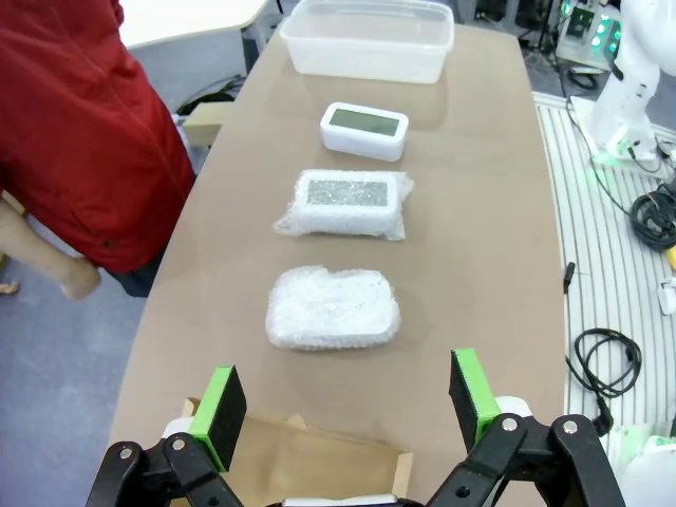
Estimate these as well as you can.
Input: the depth at pixel (367, 217) in millimetres? Just the number.
Output: 504
Input: How much farther from the camera is pixel (531, 63) than pixel (622, 402) in millimetres? Just the number.
Output: 1586
Input: Estimate the camera's range to pixel (27, 375). (Unit: millimetres) Just the number.
Output: 1406
Input: How far is pixel (367, 217) from pixel (341, 363) in millimetres? Just the number.
Output: 193
Input: At what distance from the camera does pixel (341, 363) appear in millimetres? Just the number.
Output: 469
Input: Which is the far one, pixel (196, 487) or pixel (563, 89)?
Output: pixel (563, 89)
